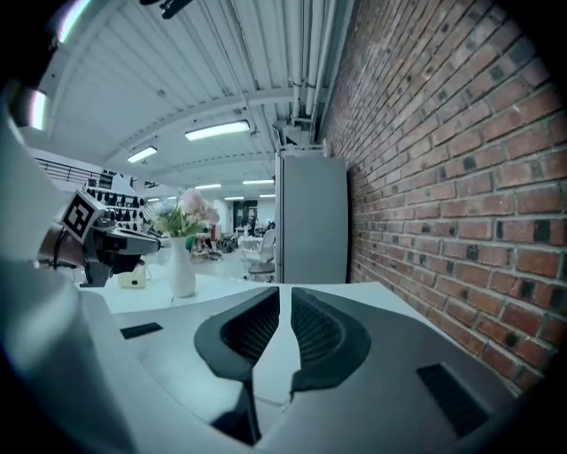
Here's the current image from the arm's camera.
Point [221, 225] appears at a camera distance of 429 cm.
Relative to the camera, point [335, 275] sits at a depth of 97 cm.
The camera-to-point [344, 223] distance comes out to 96 cm.
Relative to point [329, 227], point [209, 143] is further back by 186 cm.
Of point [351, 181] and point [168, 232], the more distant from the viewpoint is point [351, 181].
